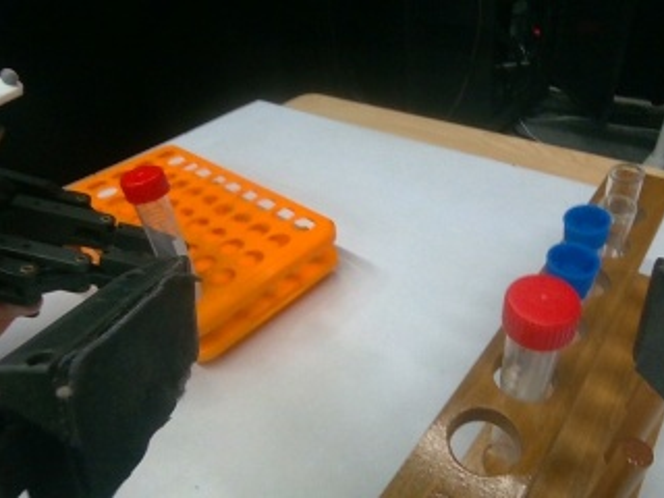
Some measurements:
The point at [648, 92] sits 176 cm from the camera.
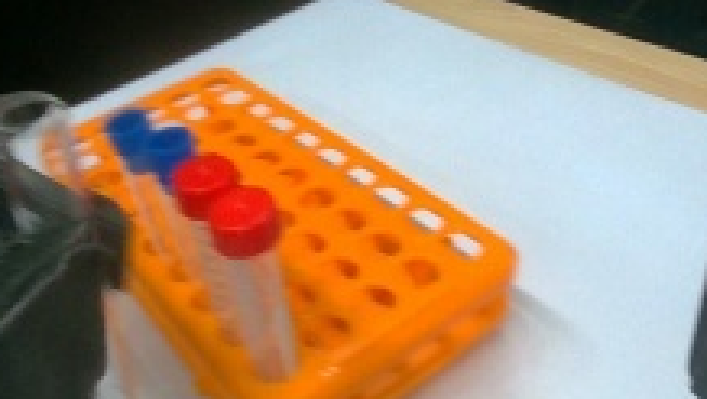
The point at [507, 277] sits 28 cm from the camera.
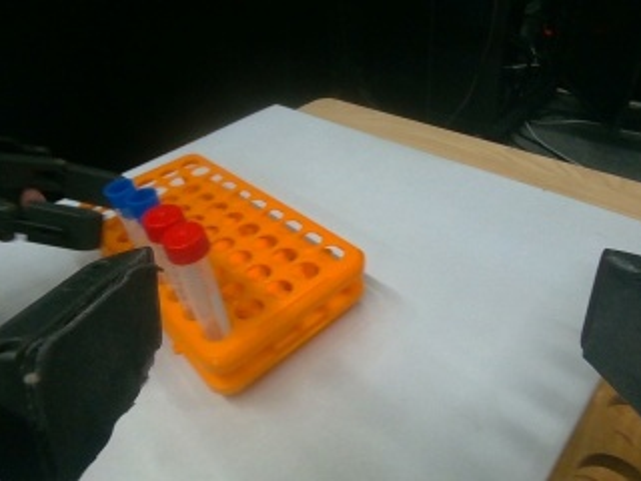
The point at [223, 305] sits 24 cm from the camera.
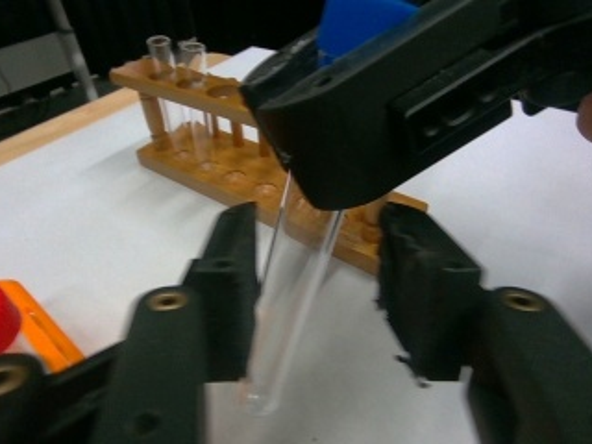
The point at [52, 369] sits 16 cm from the camera.
